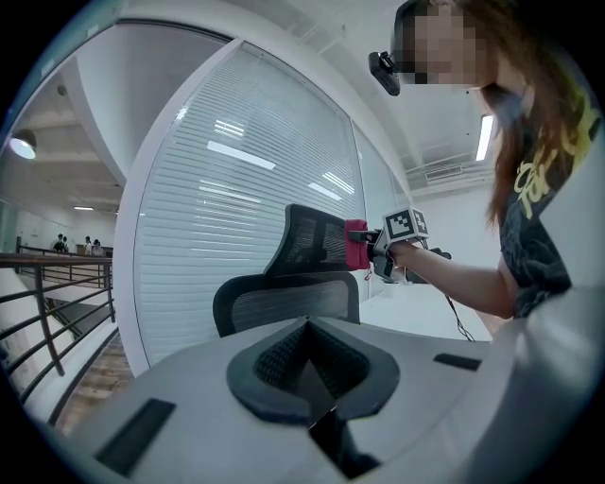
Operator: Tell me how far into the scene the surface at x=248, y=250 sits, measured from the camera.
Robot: Around 41.1 cm.
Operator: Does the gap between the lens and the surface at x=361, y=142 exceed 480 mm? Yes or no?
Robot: Yes.
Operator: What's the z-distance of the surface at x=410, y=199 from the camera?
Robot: Looks like 291.1 cm.
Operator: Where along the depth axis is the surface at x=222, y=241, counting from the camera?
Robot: It's about 36.3 cm away.
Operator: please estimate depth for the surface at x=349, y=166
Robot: About 91.4 cm.
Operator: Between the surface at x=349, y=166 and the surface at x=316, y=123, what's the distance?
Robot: I get 36.8 cm.
